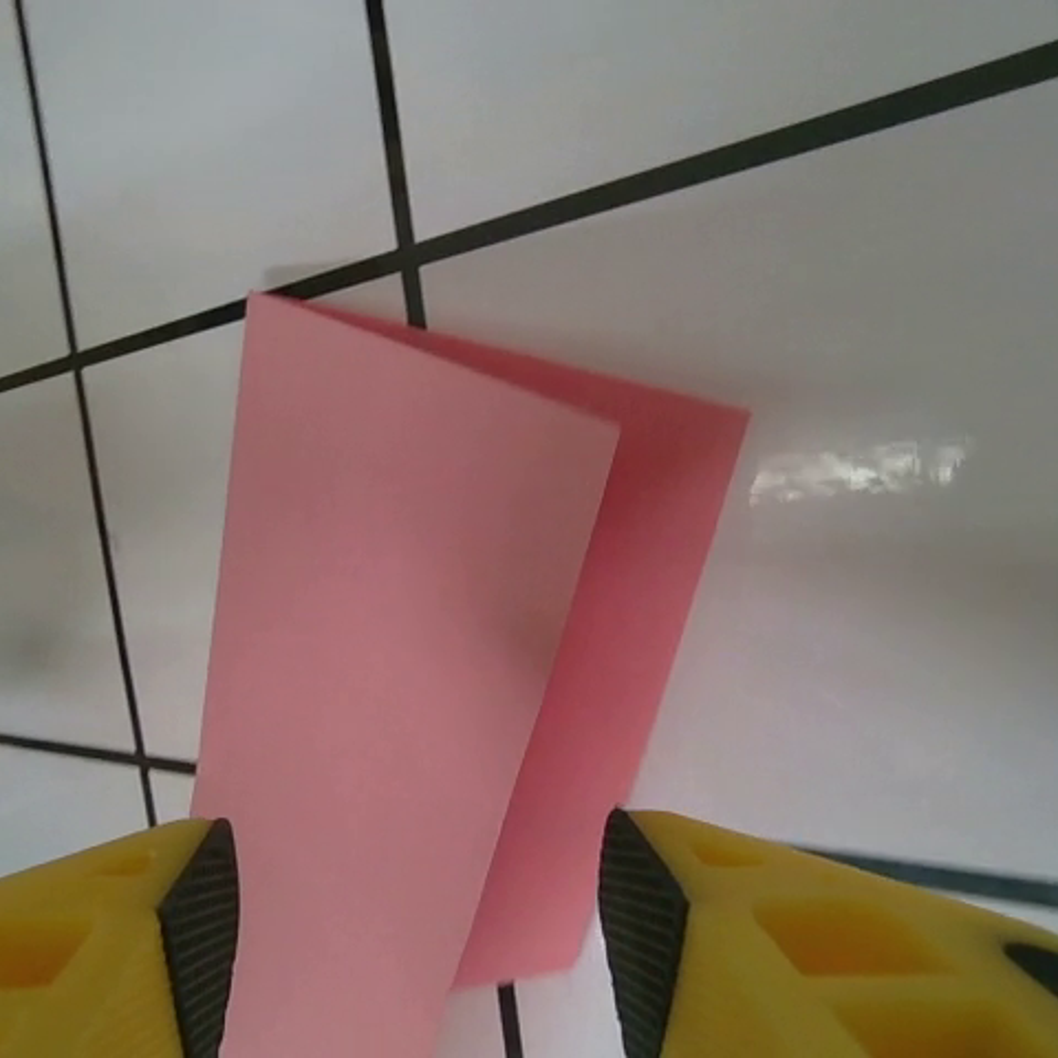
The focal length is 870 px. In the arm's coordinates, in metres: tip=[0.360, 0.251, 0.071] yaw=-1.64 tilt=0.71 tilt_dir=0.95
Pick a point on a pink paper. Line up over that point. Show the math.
Pink paper: pixel (677, 450)
Going straight down, the gripper lands at: (623, 722)
Offset right in the picture ≈ 0.008 m
Offset up in the picture ≈ 0.043 m
Picture right, in the arm's axes = (cos(yaw), sin(yaw)) = (cos(-1.64), sin(-1.64)) = (-0.069, -0.998)
Picture up, in the arm's axes = (-sin(yaw), cos(yaw)) = (0.998, -0.069)
Move = offset right · picture right + offset up · picture up = 0.008 · (-0.069, -0.998) + 0.043 · (0.998, -0.069) = (0.042, -0.011) m
Goal = tip + move = (0.360, 0.251) + (0.042, -0.011) = (0.402, 0.240) m
Distance to move = √(0.042² + (-0.011)²) = 0.043 m
Already lined up (within 0.02 m)? 0.043 ≥ 0.02, so no
